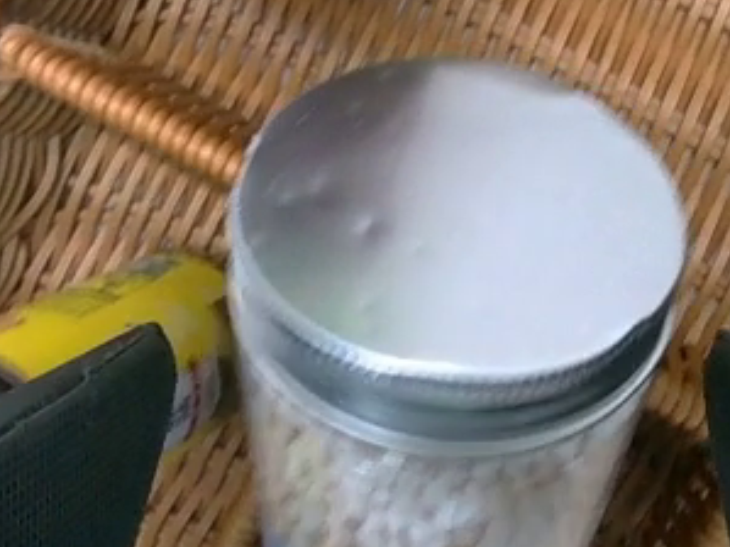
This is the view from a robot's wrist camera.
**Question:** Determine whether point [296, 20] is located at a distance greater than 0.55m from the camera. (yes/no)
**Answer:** no

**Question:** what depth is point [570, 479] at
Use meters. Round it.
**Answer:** Somewhere near 0.12m.

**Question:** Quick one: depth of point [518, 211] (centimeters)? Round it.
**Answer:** 12cm.

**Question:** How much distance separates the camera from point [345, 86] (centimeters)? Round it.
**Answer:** Somewhere near 13cm.

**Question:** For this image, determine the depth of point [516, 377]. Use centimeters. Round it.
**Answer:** Its depth is about 11cm.

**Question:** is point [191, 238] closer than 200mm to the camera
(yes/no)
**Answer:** no

